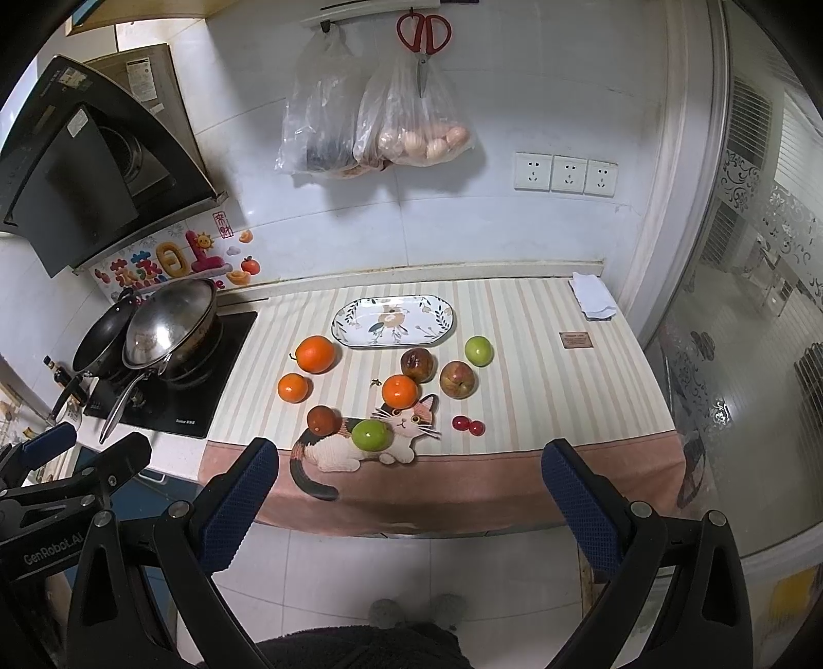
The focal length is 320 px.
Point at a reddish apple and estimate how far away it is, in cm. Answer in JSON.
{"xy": [459, 380], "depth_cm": 55.5}
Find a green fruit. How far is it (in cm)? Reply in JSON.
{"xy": [479, 351], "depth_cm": 60.8}
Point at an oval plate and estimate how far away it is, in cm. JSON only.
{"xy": [343, 325], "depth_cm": 73.4}
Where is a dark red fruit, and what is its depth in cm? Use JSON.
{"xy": [416, 364], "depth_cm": 58.8}
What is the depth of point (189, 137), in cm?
47.4
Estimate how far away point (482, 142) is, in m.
0.552
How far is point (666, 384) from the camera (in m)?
0.666
